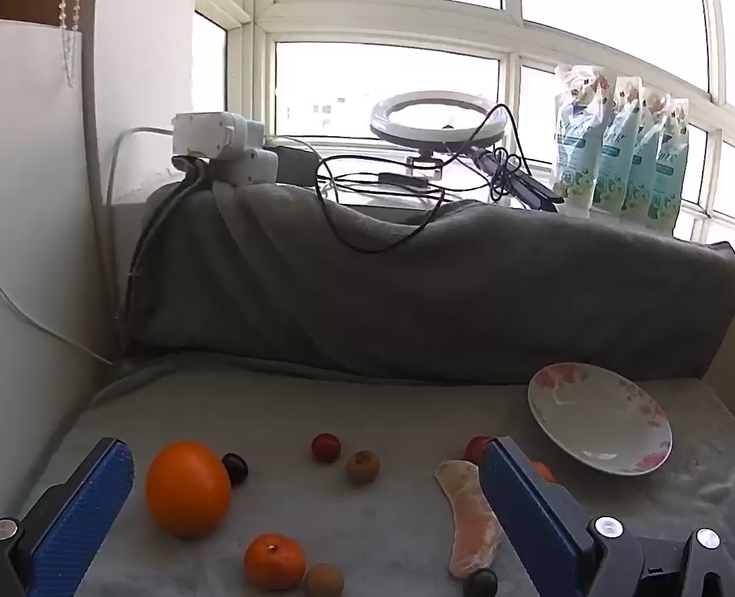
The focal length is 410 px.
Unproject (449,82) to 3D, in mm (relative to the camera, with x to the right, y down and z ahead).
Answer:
(274, -667, 1139)

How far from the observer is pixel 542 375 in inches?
18.02

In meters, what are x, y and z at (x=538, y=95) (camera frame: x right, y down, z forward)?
(0.586, -0.669, 1.171)

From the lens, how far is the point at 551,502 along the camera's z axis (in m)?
0.074

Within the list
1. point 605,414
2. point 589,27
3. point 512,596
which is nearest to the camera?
point 512,596

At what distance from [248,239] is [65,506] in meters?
0.356

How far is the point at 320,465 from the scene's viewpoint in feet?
1.217

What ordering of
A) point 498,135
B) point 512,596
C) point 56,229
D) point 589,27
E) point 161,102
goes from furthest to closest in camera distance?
point 589,27 > point 498,135 > point 161,102 > point 56,229 > point 512,596

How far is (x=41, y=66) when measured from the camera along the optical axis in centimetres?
25.0

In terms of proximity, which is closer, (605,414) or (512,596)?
(512,596)

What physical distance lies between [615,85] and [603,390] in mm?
557

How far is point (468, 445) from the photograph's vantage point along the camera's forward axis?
0.394 meters

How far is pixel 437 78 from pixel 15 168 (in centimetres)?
117.2

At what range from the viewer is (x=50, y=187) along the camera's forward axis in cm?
30.7

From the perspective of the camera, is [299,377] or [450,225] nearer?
[450,225]

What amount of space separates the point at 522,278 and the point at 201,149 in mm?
370

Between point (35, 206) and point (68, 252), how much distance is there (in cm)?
7.5

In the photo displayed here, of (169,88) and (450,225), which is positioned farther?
(169,88)

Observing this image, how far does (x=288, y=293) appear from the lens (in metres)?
0.407

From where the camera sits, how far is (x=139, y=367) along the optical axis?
43.9cm

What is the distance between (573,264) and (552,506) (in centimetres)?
38.9

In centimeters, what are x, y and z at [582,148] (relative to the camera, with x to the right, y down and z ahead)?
(33.4, -22.8, 53.9)

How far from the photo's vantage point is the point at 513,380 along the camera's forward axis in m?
0.468
